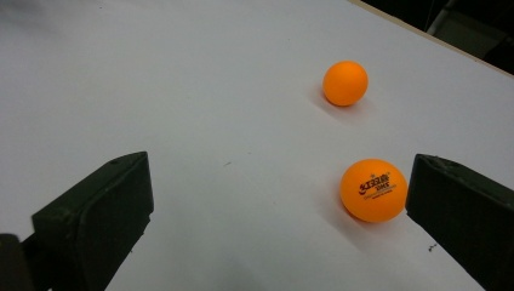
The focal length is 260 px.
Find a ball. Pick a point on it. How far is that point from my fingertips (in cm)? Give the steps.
Where the fingertips would meet: at (277, 160), depth: about 11.2 cm
Ball: at (373, 183), depth: about 15.1 cm
Forward = object depth - fingertip depth = 15.1 - 11.2 = 3.9 cm
Right of the fingertips: about 5.9 cm
Down from the fingertips: about 1.6 cm
Distance = sqrt(forward^2 + right^2 + down^2) = sqrt(3.9^2 + 5.9^2 + 1.6^2) = 7.3 cm
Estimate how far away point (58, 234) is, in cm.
5.3
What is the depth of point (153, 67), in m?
0.241
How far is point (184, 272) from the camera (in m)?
0.138
